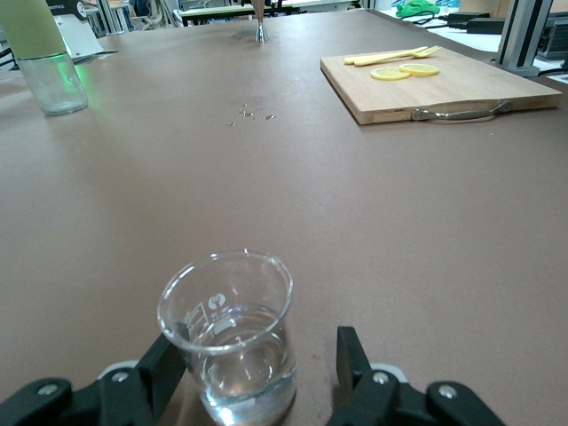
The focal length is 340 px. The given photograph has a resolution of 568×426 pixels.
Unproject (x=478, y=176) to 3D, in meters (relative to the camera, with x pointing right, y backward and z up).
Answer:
(0.161, -0.286, 0.032)

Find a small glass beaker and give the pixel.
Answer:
(229, 333)

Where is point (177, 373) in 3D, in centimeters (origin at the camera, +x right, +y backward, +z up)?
(-4.6, -14.4, -6.7)

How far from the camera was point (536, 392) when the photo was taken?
14.1 cm

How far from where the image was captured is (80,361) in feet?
0.561

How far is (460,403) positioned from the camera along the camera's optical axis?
97mm

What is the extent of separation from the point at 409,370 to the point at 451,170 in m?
0.200

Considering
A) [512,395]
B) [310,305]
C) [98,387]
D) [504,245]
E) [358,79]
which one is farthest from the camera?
[358,79]

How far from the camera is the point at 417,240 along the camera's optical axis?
0.225 metres

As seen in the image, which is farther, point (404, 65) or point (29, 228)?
point (404, 65)

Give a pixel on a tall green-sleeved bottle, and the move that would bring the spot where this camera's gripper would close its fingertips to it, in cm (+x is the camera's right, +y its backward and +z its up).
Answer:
(44, 53), offset (-34.2, -33.4, 29.5)

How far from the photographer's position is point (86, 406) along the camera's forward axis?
0.102m

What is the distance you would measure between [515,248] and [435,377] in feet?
0.366

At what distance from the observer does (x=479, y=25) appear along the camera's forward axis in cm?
84.9

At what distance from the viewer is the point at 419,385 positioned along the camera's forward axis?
148 mm

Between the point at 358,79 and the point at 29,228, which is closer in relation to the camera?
the point at 29,228

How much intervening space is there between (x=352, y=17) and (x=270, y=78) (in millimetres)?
912

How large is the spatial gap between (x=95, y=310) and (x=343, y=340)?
14.7 cm

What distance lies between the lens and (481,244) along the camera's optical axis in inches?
8.55
